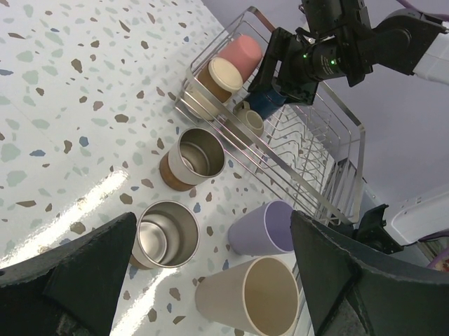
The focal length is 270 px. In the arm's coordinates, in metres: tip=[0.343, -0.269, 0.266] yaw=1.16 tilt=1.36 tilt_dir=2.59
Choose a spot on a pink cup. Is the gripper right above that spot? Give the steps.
Pink cup: pixel (243, 52)
Going straight down, the gripper lands at: (108, 268)
Gap right in the image ≈ 0.123 m
Gap up in the image ≈ 0.337 m
Image right, in the arm's axes = (cos(yaw), sin(yaw)) = (cos(1.16), sin(1.16)) = (0.399, 0.917)
Image up, in the arm's axes = (-sin(yaw), cos(yaw)) = (-0.917, 0.399)
Move = gap right × image right + gap up × image up = 0.123 × (0.399, 0.917) + 0.337 × (-0.917, 0.399) = (-0.260, 0.247) m
Goal = tip + move = (0.343, -0.269) + (-0.260, 0.247) = (0.083, -0.022) m
Length of the move = √((-0.260)² + 0.247²) = 0.359 m
Lined up (within 0.02 m)? 0.359 ≥ 0.02, so no
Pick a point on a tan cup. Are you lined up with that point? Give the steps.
Tan cup: pixel (251, 297)
Going straight down, the gripper lands at: (108, 268)
Gap right in the image ≈ 0.177 m
Gap up in the image ≈ -0.031 m
Image right, in the arm's axes = (cos(yaw), sin(yaw)) = (cos(1.16), sin(1.16)) = (0.399, 0.917)
Image up, in the arm's axes = (-sin(yaw), cos(yaw)) = (-0.917, 0.399)
Move = gap right × image right + gap up × image up = 0.177 × (0.399, 0.917) + (-0.031) × (-0.917, 0.399) = (0.099, 0.150) m
Goal = tip + move = (0.343, -0.269) + (0.099, 0.150) = (0.442, -0.119) m
Length of the move = √(0.099² + 0.150²) = 0.180 m
Lined up (within 0.02 m)? 0.180 ≥ 0.02, so no
